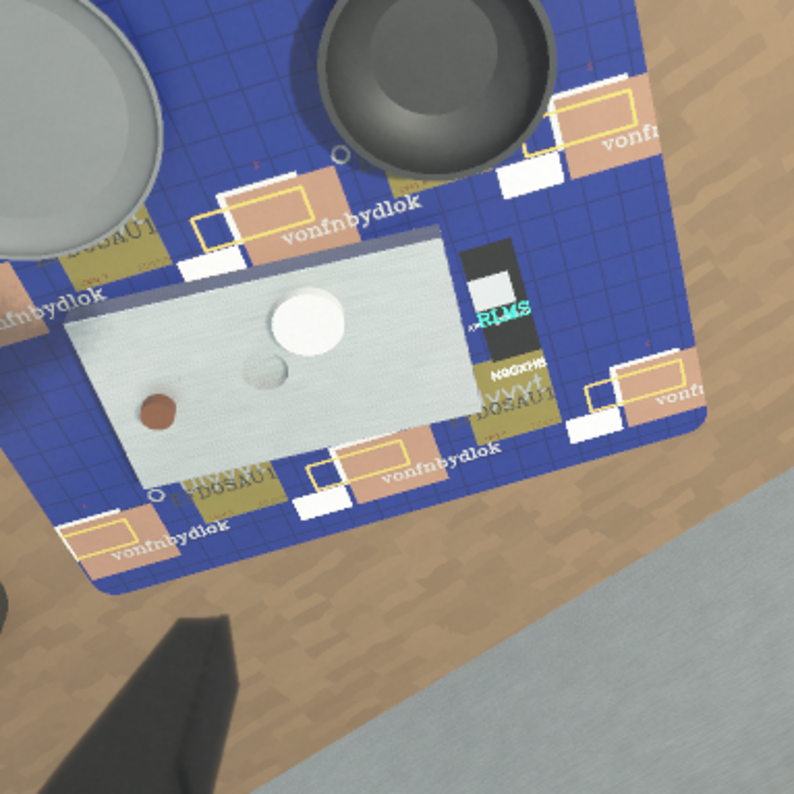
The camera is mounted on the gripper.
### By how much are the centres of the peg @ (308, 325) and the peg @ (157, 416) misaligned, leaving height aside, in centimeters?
9

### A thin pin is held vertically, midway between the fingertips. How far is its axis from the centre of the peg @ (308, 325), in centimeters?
17

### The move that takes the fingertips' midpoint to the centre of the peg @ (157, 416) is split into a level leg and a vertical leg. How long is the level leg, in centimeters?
25

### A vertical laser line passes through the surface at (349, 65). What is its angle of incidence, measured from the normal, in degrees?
36

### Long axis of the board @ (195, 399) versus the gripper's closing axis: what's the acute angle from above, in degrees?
11

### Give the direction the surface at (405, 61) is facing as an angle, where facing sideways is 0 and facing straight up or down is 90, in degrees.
90

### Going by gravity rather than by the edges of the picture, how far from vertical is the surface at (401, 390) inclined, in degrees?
90

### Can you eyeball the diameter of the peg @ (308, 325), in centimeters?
4

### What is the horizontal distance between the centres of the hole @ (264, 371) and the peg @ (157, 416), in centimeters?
6

